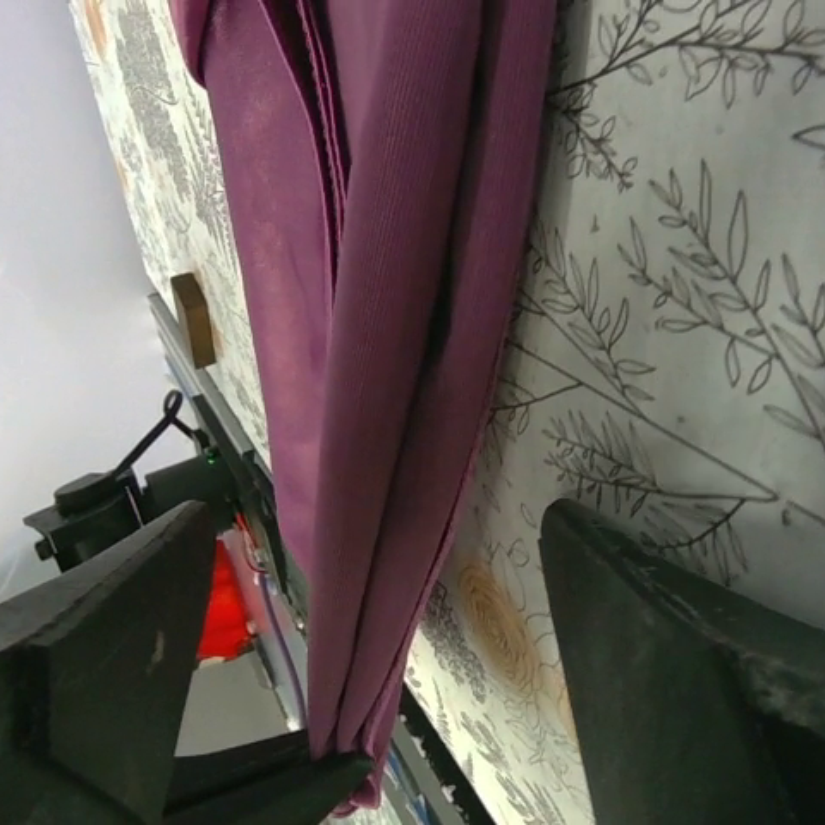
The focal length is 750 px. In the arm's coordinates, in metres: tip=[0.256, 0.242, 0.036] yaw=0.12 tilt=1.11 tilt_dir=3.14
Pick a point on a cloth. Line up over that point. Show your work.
Cloth: at (377, 141)
Where the gripper would land: (403, 502)
Error right in the image ≈ -0.017 m
Error up in the image ≈ 0.067 m
Image right, in the arm's axes = (cos(yaw), sin(yaw)) = (cos(0.12), sin(0.12)) = (0.993, 0.120)
Image up, in the arm's axes = (-sin(yaw), cos(yaw)) = (-0.120, 0.993)
Move = error right × image right + error up × image up = -0.017 × (0.993, 0.120) + 0.067 × (-0.120, 0.993) = (-0.025, 0.064) m
New position = tip + move = (0.256, 0.242) + (-0.025, 0.064) = (0.231, 0.306) m
Distance to move = √((-0.025)² + 0.064²) = 0.069 m
Already lined up (within 0.02 m)? 0.069 ≥ 0.02, so no
